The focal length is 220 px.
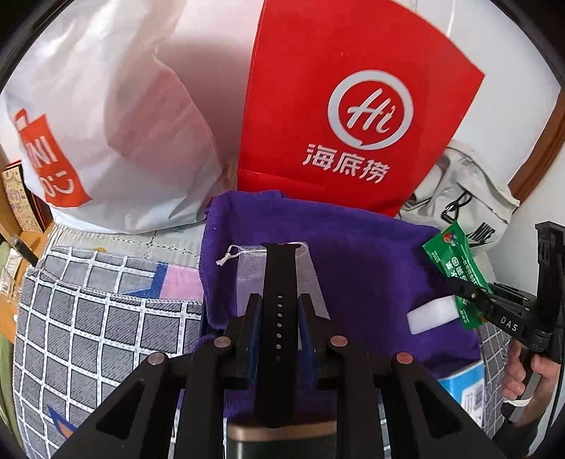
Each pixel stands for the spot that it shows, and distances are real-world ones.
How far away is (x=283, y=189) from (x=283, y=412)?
21.8cm

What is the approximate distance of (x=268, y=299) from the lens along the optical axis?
115mm

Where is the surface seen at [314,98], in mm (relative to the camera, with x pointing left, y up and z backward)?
(-30, 126, -153)

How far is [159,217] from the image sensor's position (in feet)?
0.616

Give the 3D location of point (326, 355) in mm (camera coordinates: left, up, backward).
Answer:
(-17, -40, -71)

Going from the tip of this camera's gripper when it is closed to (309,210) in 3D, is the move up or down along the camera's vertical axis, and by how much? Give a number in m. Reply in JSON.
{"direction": "up", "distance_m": 0.074}

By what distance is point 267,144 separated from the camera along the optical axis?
0.648 feet

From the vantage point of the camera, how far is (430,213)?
0.904 ft

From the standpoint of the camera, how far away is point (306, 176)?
8.97 inches

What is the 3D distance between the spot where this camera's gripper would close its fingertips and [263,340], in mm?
36

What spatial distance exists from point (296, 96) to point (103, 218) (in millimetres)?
208

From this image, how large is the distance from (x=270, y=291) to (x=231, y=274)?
8.4cm

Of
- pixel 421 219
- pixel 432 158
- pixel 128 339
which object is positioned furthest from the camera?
pixel 421 219

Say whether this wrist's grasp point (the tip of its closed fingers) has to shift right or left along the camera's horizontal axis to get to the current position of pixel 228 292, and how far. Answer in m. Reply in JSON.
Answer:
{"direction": "left", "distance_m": 0.044}

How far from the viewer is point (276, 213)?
0.233 metres

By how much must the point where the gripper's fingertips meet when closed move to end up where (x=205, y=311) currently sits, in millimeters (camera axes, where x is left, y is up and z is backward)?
(57, -16, -25)

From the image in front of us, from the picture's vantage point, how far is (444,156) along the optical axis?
0.728 feet

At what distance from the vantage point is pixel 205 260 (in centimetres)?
17.6

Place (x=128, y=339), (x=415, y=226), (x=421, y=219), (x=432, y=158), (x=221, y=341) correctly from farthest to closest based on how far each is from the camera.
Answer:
1. (x=421, y=219)
2. (x=415, y=226)
3. (x=432, y=158)
4. (x=128, y=339)
5. (x=221, y=341)

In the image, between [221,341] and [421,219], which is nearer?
[221,341]

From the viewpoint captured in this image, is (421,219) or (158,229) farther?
(421,219)

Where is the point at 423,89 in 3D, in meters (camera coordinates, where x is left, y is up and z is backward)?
(-0.132, 0.144, -0.126)

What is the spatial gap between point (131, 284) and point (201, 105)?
0.235 metres

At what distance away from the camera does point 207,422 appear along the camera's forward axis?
39mm

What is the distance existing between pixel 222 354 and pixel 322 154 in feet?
0.648

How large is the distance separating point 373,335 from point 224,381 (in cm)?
19.2
